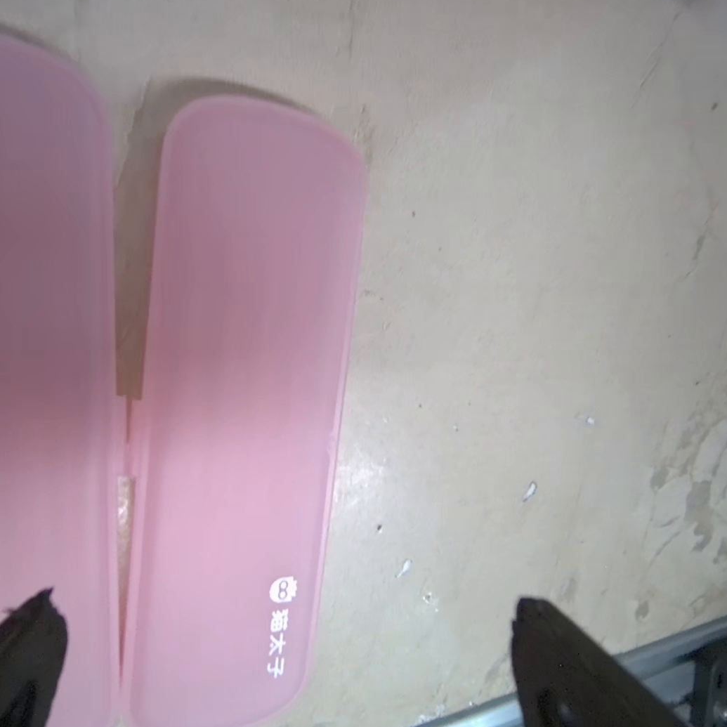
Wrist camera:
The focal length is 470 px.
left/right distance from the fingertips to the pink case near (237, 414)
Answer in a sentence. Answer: The left/right gap between the gripper fingers and the pink case near (237, 414) measures 0.021 m left.
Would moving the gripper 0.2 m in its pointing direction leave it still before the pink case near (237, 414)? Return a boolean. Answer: false
